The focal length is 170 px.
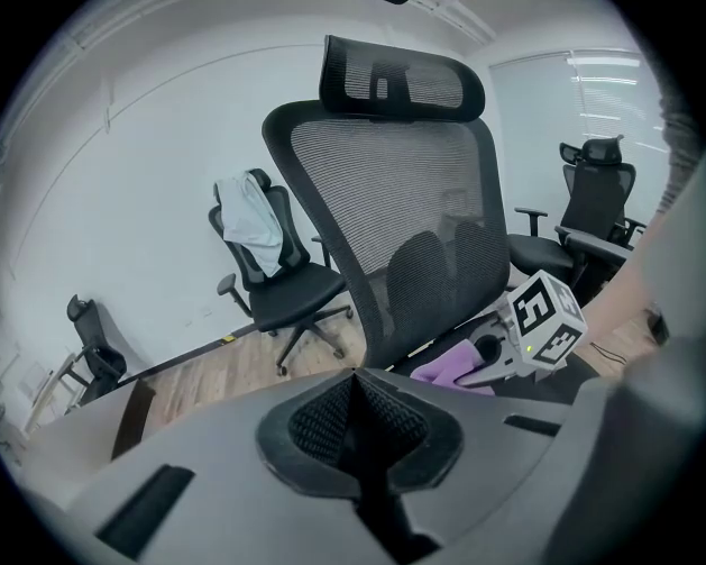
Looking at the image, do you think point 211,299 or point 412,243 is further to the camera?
point 211,299

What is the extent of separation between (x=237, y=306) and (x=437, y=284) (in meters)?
1.417

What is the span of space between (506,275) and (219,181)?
1395mm

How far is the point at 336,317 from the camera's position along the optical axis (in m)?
1.248

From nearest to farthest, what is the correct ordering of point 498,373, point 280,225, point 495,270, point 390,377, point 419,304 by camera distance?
1. point 390,377
2. point 498,373
3. point 419,304
4. point 495,270
5. point 280,225

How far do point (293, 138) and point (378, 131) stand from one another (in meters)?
0.145

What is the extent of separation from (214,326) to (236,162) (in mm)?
1264

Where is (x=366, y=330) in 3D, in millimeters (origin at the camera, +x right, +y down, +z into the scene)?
(22, 79, 270)

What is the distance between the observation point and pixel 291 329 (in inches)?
48.68

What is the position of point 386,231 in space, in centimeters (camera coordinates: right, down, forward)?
(5.5, -8.3, 26.9)

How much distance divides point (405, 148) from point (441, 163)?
86 mm

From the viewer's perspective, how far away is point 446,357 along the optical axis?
23.5 cm

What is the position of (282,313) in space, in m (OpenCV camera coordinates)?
(-0.320, 0.142, 0.726)

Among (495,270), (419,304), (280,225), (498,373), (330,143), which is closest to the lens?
(498,373)

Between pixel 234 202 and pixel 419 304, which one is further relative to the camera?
pixel 234 202

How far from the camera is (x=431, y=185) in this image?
281 mm

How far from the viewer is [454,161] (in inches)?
11.24

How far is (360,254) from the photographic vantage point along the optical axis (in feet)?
0.851

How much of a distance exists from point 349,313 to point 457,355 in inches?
40.16

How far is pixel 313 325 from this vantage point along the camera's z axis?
105.3cm

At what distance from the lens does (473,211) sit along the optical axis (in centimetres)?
31.6

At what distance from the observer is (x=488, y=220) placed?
0.331 m

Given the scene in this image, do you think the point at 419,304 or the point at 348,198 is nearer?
the point at 348,198
